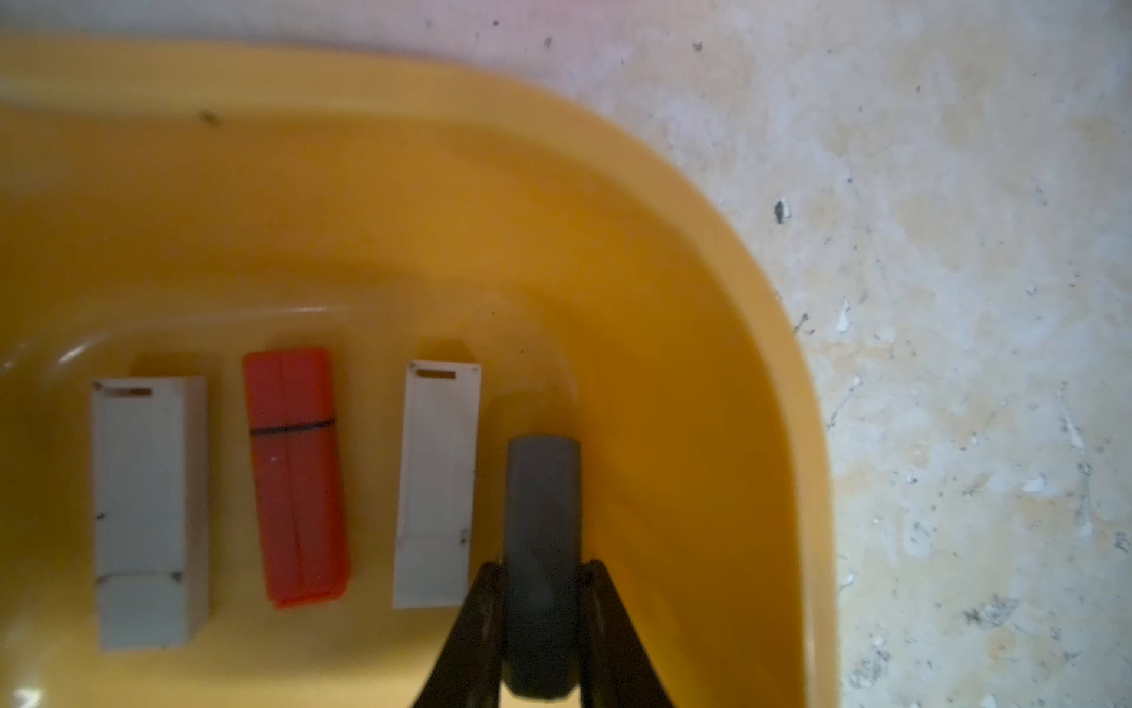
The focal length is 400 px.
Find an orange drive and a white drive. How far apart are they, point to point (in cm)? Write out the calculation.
Orange drive: pixel (296, 478), depth ≈ 9.1 cm
White drive: pixel (146, 509), depth ≈ 8.5 cm
Offset across the image ≈ 2.9 cm
Depth offset = 9.1 - 8.5 = 0.6 cm
Distance = √(offset across the image² + depth offset²) = √(2.9² + 0.6²) = 3.0 cm
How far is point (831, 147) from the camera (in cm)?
12.3
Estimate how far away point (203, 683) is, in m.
0.094
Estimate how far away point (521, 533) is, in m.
0.090
